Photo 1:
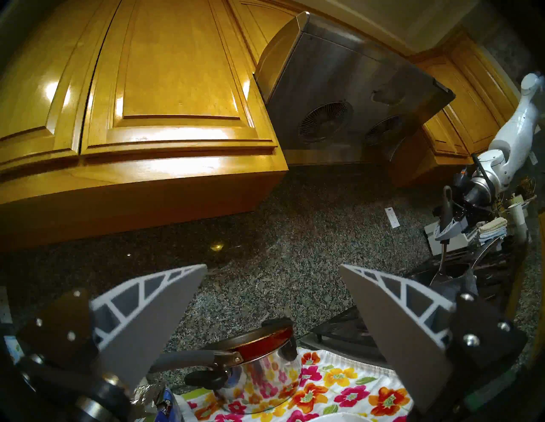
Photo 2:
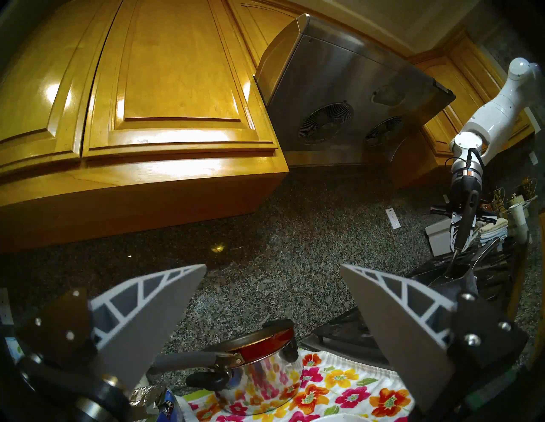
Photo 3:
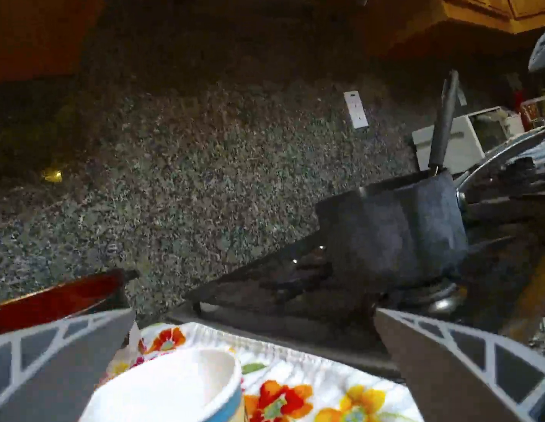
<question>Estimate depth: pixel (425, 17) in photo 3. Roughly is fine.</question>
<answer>About 1017 millimetres</answer>
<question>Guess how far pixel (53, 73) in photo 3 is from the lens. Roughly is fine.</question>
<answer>About 577 millimetres</answer>
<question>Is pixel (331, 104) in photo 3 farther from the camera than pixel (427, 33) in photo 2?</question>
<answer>No</answer>
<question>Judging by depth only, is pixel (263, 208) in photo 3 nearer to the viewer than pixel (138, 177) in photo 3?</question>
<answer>No</answer>
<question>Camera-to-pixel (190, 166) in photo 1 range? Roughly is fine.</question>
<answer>About 414 millimetres</answer>
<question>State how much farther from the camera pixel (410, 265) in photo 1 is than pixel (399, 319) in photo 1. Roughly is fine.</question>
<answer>About 926 millimetres</answer>
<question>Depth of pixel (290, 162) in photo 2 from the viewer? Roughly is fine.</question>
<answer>About 835 millimetres</answer>
